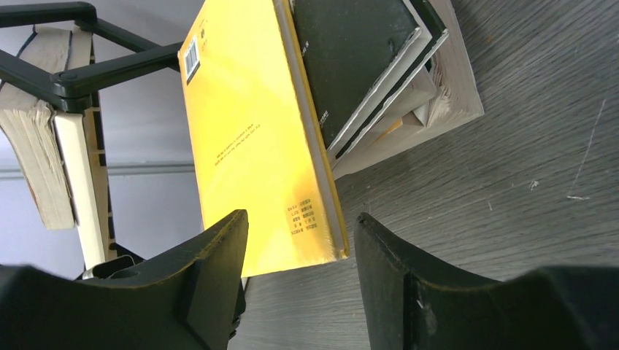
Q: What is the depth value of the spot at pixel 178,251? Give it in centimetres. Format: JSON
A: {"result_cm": 9}
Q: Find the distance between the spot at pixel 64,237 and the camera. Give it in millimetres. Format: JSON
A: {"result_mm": 784}
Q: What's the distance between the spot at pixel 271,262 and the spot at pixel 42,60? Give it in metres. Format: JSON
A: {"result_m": 0.33}
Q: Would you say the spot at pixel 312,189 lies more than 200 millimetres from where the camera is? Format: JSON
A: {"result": false}
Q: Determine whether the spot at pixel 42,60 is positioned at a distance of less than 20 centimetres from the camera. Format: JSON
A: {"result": false}
